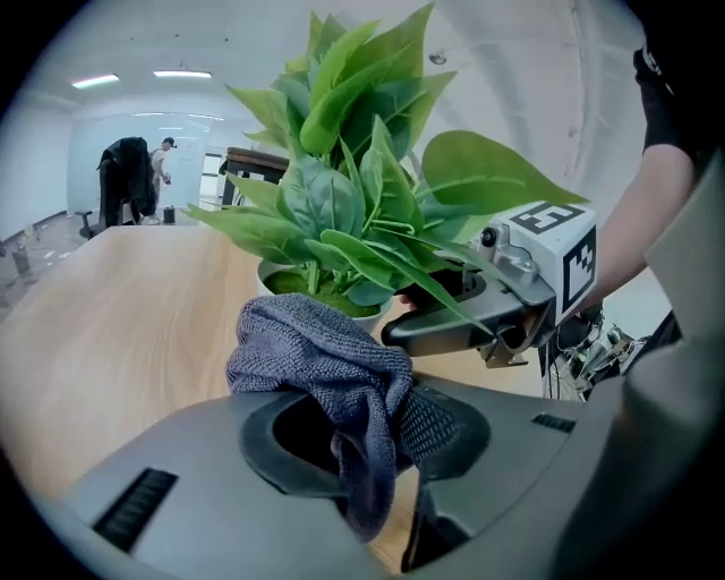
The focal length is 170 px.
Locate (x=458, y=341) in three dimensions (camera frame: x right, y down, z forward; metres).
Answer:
(0.065, 0.035, 0.104)

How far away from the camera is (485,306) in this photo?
101mm

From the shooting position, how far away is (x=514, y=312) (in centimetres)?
9.5

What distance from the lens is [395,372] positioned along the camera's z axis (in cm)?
8.0

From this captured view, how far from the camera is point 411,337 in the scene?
10.5cm

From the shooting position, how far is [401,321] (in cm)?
11.2

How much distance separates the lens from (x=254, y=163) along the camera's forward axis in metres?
0.459

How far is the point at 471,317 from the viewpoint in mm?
96

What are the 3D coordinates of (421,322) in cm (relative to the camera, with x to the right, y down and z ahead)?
(3.9, 2.1, 10.7)

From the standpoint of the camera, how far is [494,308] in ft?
0.320

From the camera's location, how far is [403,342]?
0.356 feet
